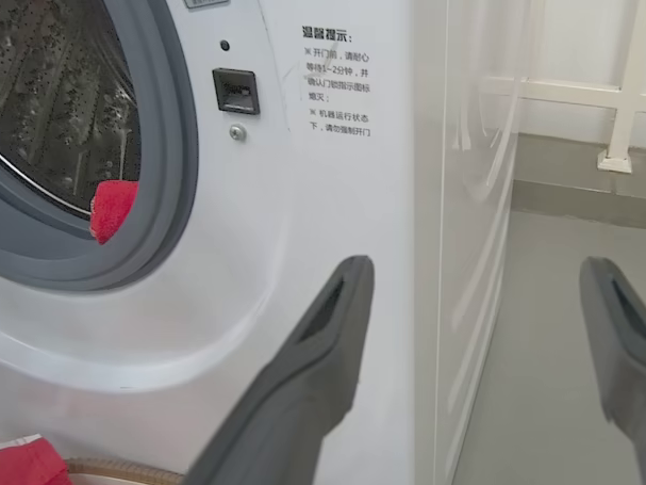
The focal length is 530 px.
**Between the point at (308, 393) and the point at (609, 204), which is at greater depth? Tell me briefly.**
The more distant is the point at (609, 204).

**What's the distance from my viewpoint to the point at (231, 30)? Tell me briefly.**
Close to 24.7 centimetres.

**what is distance of the point at (364, 429) to the camera
Tell me briefly.**
Its depth is about 33.6 centimetres.

**Looking at this photo, what's the depth of the point at (598, 94)? Tell me briefly.**
The camera is 87.9 centimetres from the point at (598, 94).

**Camera-to-point at (179, 330) range? Tell me briefly.**
Around 38.9 centimetres.

**What's the straight distance from the point at (364, 429) over to the point at (231, 30)? Tell me briefly.**
Looks like 23.8 centimetres.

**What's the distance to the point at (581, 99) from the camera position? Tell me briefly.**
Roughly 89.8 centimetres.

